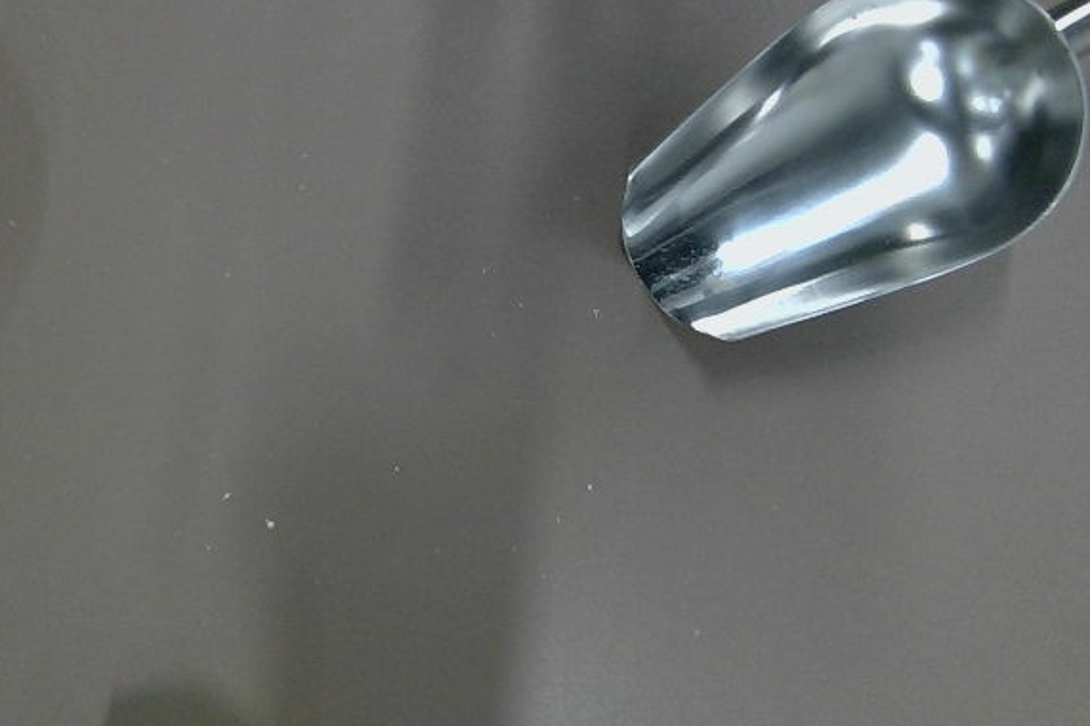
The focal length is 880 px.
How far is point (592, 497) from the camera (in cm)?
31.6
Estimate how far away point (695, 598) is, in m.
0.309
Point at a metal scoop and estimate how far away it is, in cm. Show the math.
Position in the image: (896, 140)
Opposite edges: (820, 8), (912, 284)
Apparent size = sqrt((912 - 820)^2 + (284 - 8)^2) = 291 px
Real size: about 9.5 cm
Distance from the camera = focal length * real size / apparent size = 880 * 9.5 / 291 = 28.7 cm
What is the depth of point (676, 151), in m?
0.308
